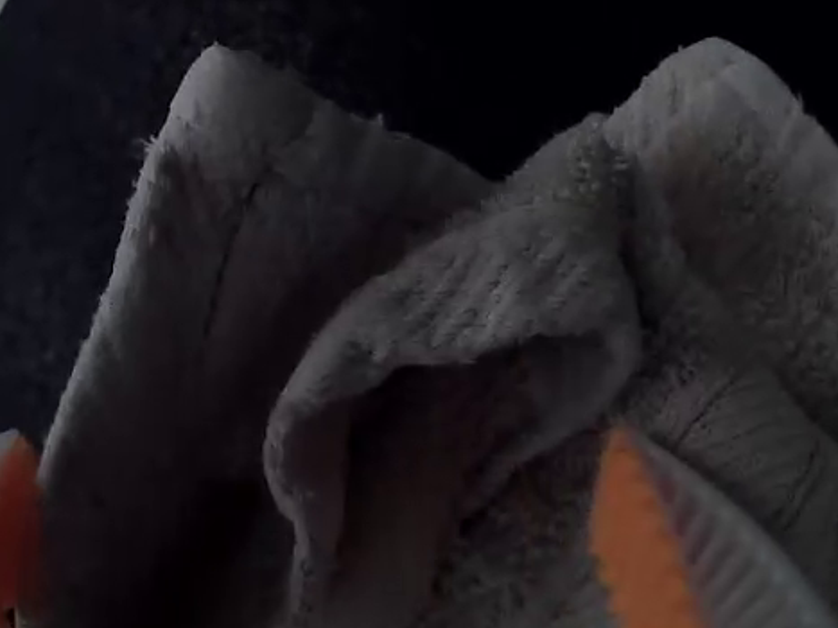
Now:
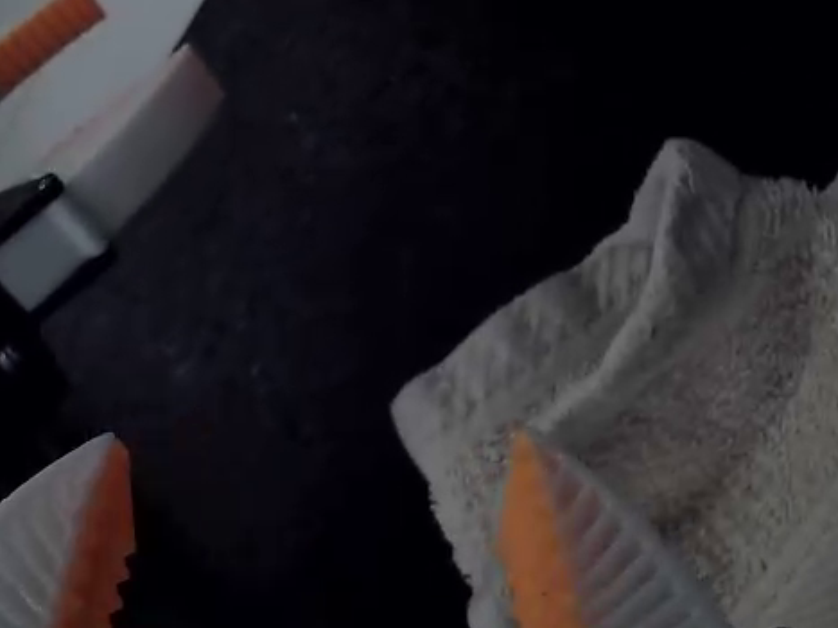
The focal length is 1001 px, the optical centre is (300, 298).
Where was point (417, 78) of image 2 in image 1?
[216, 32]
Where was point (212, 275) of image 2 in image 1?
[13, 259]
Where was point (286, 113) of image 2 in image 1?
[88, 82]
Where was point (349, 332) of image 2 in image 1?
hidden
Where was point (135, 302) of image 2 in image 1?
out of view
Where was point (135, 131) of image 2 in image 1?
out of view
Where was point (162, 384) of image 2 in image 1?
out of view
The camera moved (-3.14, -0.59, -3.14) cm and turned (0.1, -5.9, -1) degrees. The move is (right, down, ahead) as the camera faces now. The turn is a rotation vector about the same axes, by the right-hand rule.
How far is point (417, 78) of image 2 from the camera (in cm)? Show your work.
In image 1: (216, 32)
Lens distortion: too large to triangulate
Estimated depth ≈ 30.8 cm
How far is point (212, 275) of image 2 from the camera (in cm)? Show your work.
In image 1: (13, 259)
Lens distortion: too large to triangulate
Estimated depth ≈ 36.8 cm
